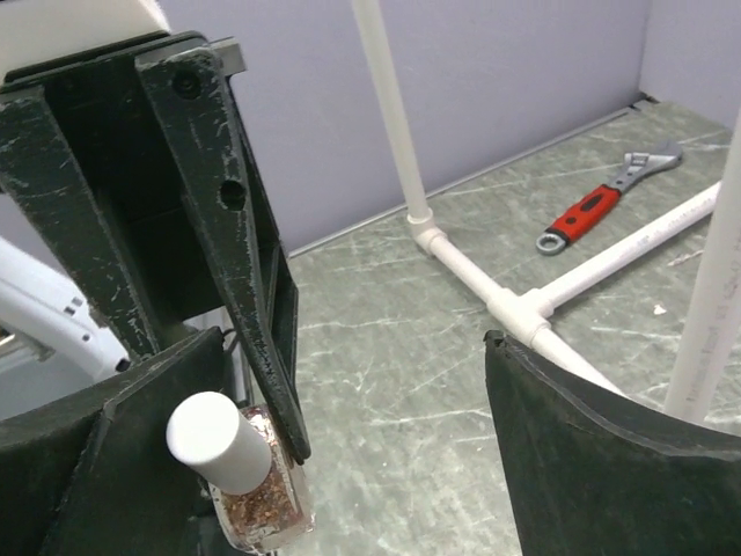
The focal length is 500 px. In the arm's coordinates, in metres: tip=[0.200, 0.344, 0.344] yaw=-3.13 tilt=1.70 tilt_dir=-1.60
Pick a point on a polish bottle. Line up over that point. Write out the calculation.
Polish bottle: at (221, 437)
Spot straight below the gripper: below the image
Offset right in the image: about -0.019 m
Offset up in the image: about -0.043 m (as if seen from straight overhead; perspective puts the point's pixel above the landing spot)
Image right, in the arm's axes = (cos(yaw), sin(yaw)) = (cos(-3.13), sin(-3.13)) = (-1.000, -0.012)
Image up, in the arm's axes = (-sin(yaw), cos(yaw)) = (0.012, -1.000)
Move = offset right * image right + offset up * image up = -0.019 * (-1.000, -0.012) + (-0.043) * (0.012, -1.000) = (0.018, 0.043) m
Target = tip + move = (0.200, 0.344) + (0.018, 0.043) = (0.218, 0.387) m
Length of the move = sqrt(0.018^2 + 0.043^2) = 0.047 m
Lined up already (within 0.02 m)? 0.047 >= 0.02, so no
